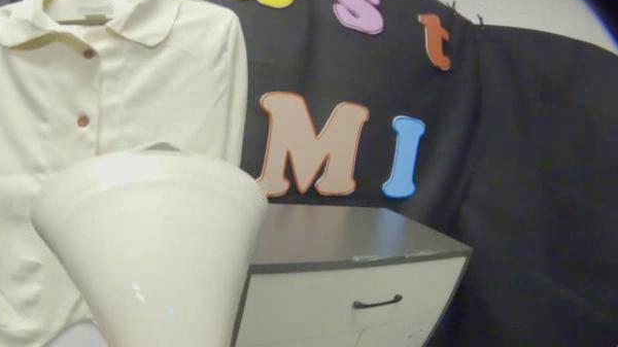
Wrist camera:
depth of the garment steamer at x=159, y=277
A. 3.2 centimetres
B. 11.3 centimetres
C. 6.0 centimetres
B
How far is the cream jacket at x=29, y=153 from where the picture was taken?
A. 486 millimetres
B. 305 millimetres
B
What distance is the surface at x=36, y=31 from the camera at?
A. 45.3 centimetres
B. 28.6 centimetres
B
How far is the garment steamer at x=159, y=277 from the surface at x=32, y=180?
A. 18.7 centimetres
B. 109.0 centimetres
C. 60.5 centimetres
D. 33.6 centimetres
D
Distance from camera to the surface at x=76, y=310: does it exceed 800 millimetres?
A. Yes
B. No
B
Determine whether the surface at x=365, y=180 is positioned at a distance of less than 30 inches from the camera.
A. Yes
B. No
B
